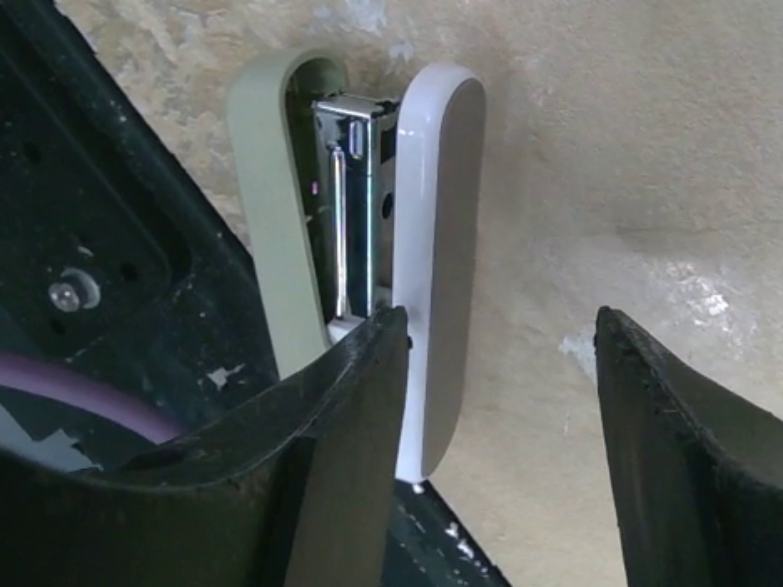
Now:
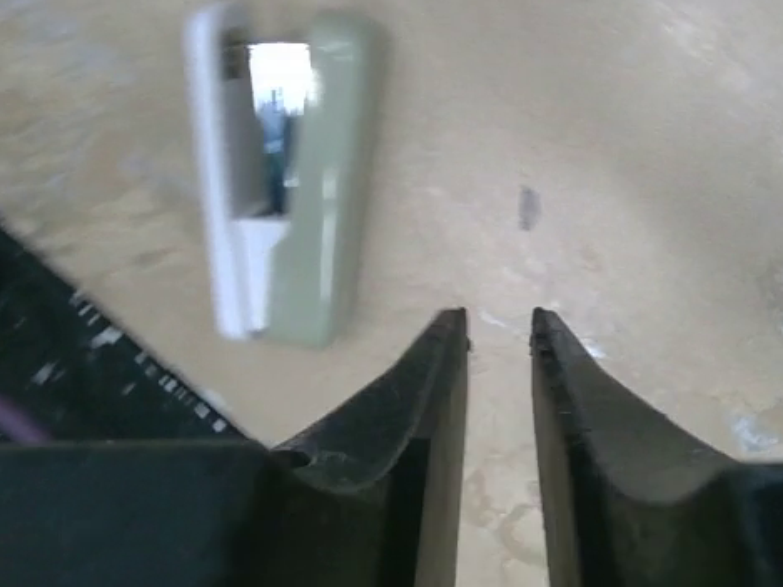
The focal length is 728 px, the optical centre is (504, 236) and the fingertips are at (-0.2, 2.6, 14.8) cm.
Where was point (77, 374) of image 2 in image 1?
[256, 383]
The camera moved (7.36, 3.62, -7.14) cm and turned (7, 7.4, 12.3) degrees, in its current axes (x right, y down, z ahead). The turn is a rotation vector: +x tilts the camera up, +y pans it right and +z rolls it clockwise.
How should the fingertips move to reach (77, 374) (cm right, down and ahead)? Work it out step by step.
In image 1: (256, 383)
Lens distortion: small
Corrected for the turn = (256, 383) rotated by (-7, -7.4, -12.3) degrees = (186, 554)
Parallax in y = 554 − 374 = 180 px
Pixels from centre = 554 − 236 = 318 px
Depth = (focal length × move down − pixels from centre × move ahead) / parallax = (728 × 3.62 − 318 × (-7.14)) / 180 = (2635.36 − (-2270.52)) / 180 = 4905.88 / 180 = 27.3 cm
Right of the camera ≈ -16.2 cm
Down from the camera ≈ 5.2 cm
From the fingertips = (right, down, depth) − fingertips = (-16.2, 5.2, 27.3) − (-0.2, 2.6, 14.8) = (-16.0, 2.6, 12.5) cm
If I closed now, would that point be between the fingertips? no
